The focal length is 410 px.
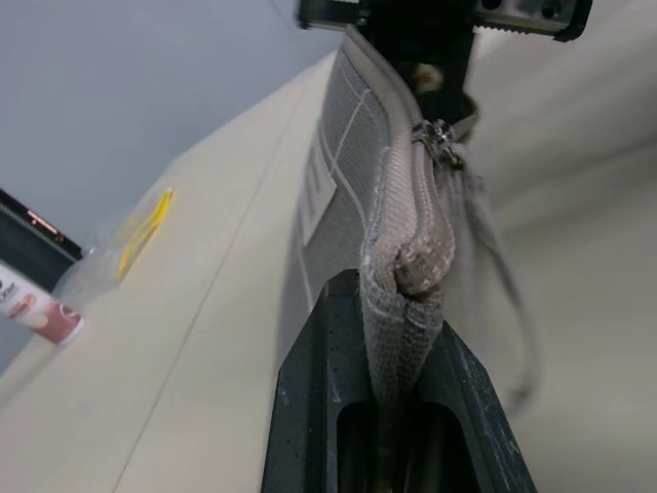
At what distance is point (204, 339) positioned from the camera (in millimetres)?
291

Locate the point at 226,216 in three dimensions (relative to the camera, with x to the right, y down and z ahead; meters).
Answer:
(-0.117, -0.039, 0.449)

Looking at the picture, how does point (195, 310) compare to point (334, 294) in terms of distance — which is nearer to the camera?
point (334, 294)

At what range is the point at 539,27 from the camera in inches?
5.71

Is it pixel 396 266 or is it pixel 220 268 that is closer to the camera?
pixel 396 266

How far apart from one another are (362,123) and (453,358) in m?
0.08

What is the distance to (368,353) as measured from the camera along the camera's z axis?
0.206 feet

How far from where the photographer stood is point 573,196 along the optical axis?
16.9 cm

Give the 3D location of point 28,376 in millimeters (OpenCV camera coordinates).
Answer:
(-388, 161, 504)

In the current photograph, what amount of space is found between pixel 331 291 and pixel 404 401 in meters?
0.03

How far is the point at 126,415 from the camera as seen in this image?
28.6 centimetres

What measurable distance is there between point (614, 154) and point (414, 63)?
100 mm

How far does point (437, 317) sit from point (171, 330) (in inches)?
12.42

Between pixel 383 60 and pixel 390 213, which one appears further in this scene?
pixel 383 60

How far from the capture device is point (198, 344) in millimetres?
291

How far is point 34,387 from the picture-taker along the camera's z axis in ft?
1.50

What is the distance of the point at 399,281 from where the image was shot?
0.06 meters

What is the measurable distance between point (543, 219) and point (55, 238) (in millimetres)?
1078

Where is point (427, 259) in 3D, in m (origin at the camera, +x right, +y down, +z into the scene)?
(0.015, 0.001, 0.062)

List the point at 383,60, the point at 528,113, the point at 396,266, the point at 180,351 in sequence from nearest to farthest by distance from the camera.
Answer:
the point at 396,266, the point at 383,60, the point at 528,113, the point at 180,351

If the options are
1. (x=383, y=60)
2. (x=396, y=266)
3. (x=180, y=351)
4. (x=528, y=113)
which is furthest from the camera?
(x=180, y=351)

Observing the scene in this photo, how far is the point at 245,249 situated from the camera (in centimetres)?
35.3
